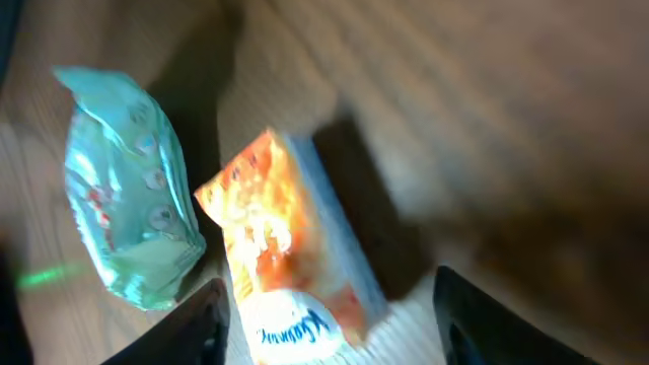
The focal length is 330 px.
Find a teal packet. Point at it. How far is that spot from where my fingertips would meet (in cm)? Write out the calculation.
Where the fingertips would meet: pixel (320, 302), depth ≈ 9.5 cm
Teal packet: pixel (127, 191), depth ≈ 14.4 cm
Ahead = object depth - fingertip depth = 14.4 - 9.5 = 4.9 cm
Right of the fingertips ≈ -8.5 cm
Down from the fingertips ≈ -3.0 cm
Distance = √(ahead² + right² + down²) = √(4.9² + (-8.5)² + (-3.0)²) = 10.3 cm
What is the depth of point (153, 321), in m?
0.20
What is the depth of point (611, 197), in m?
0.09
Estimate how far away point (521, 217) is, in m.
0.10
